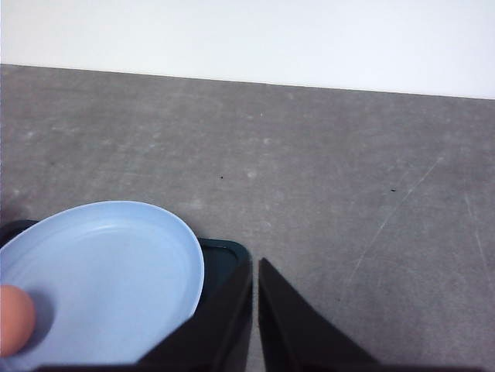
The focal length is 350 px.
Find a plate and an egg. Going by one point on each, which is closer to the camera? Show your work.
Plate: at (110, 271), depth ≈ 34.3 cm
Egg: at (18, 315), depth ≈ 27.2 cm
Compare the depths: 27.2 < 34.3
Closer to the camera: egg
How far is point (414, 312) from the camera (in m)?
0.33
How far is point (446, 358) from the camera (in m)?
0.30
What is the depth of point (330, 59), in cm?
65.2
